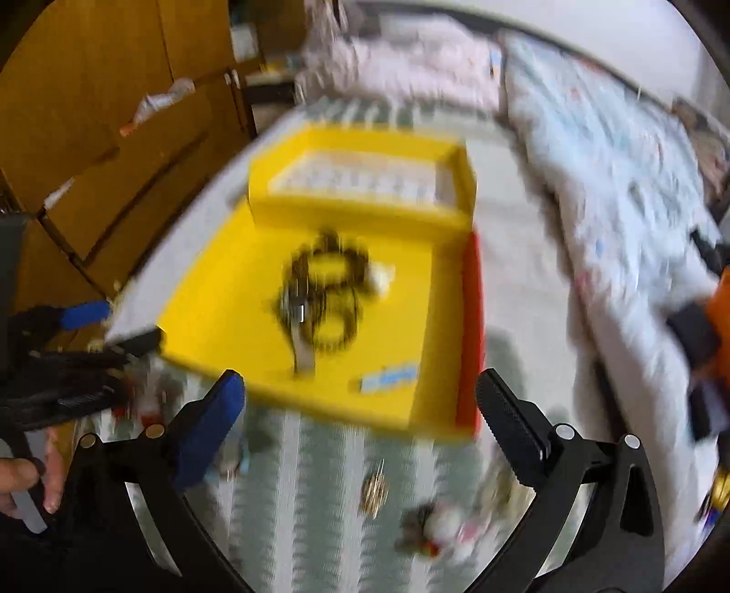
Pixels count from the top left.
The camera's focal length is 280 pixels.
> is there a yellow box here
yes
